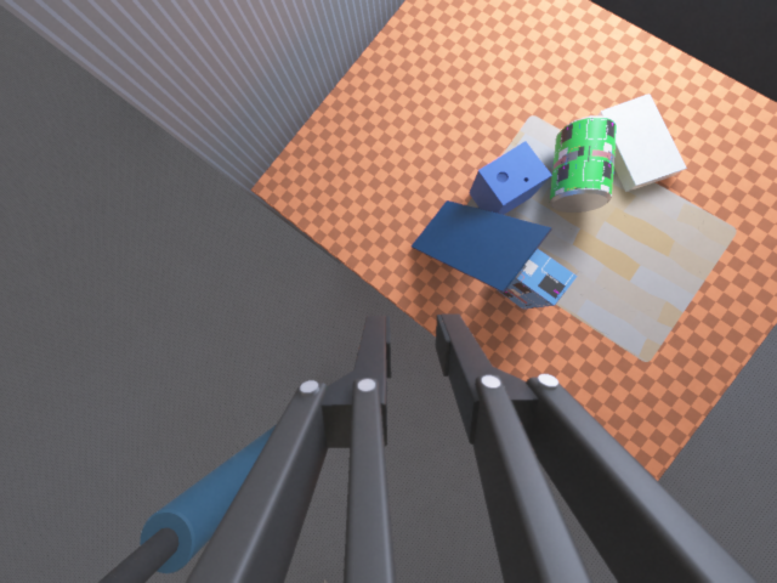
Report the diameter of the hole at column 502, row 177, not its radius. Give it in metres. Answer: Roughly 0.016 m
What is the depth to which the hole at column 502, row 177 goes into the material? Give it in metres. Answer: Roughly 0.005 m
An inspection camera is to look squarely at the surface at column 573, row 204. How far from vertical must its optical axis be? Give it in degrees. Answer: Roughly 90°
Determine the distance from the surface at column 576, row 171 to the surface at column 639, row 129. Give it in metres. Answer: Roughly 0.152 m
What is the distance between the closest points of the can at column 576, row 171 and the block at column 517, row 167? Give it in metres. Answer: Roughly 0.016 m
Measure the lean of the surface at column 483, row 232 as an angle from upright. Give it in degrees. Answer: Roughly 52°
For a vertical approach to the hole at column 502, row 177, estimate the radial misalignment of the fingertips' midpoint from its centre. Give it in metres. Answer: Roughly 0.233 m
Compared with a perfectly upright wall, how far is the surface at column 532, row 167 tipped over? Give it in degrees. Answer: Roughly 90°
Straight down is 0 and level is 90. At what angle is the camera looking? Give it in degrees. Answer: Roughly 8°
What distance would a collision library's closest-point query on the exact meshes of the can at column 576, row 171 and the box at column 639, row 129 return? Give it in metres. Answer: Roughly 0.016 m
